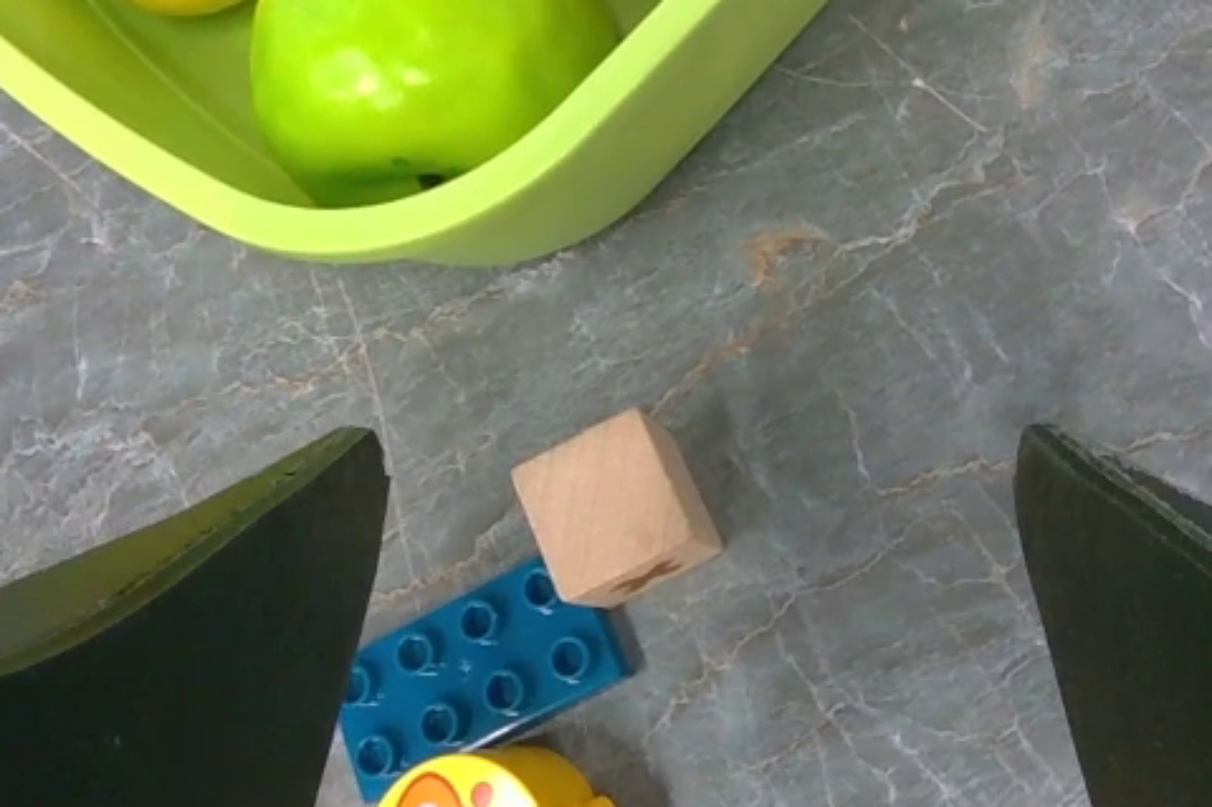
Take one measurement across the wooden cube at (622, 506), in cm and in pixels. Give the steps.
True span ≈ 3.3 cm
Edge pixels: (540, 546), (688, 476)
Span in the image = √((688 − 540)² + (546 − 476)²) = 164 px
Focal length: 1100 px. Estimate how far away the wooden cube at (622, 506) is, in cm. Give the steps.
Distance from the camera = focal length × true span / span in the image = 1100 × 3.3 / 164 = 22.1 cm
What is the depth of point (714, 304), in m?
0.260
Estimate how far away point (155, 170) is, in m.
0.207
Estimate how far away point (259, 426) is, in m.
0.278
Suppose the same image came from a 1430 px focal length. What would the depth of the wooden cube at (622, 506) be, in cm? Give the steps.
Distance from the camera = focal length × true span / span in the image = 1430 × 3.3 / 164 = 28.8 cm
